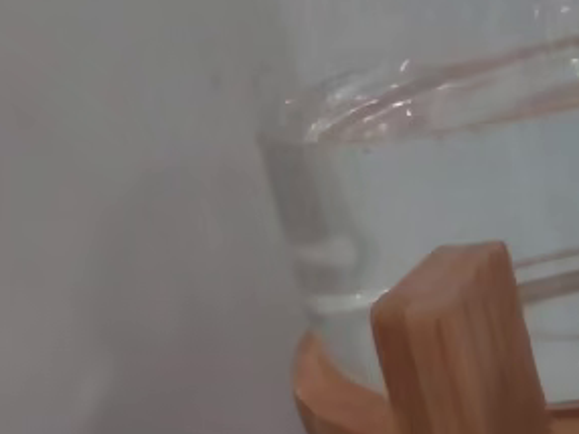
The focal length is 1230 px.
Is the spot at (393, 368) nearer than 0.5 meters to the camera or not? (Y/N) Y
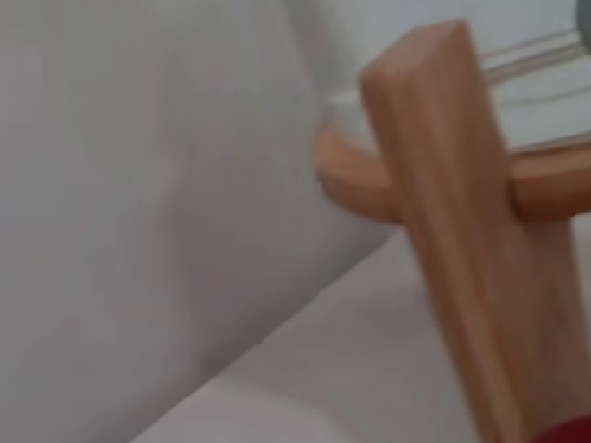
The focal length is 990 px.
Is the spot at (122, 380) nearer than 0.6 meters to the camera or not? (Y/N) Y
